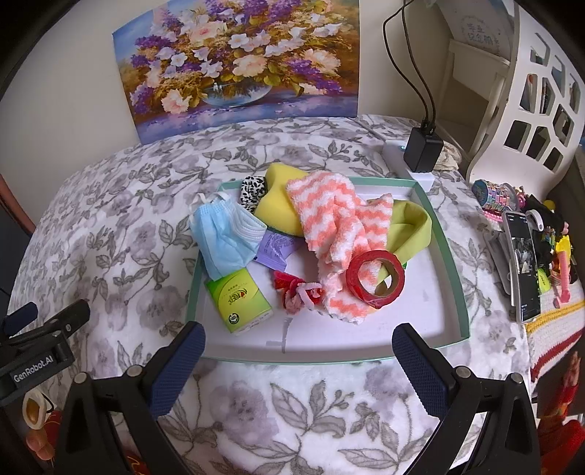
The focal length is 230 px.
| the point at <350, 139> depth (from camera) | 0.399 m |
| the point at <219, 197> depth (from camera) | 0.235 m |
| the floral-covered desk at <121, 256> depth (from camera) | 0.282 m |
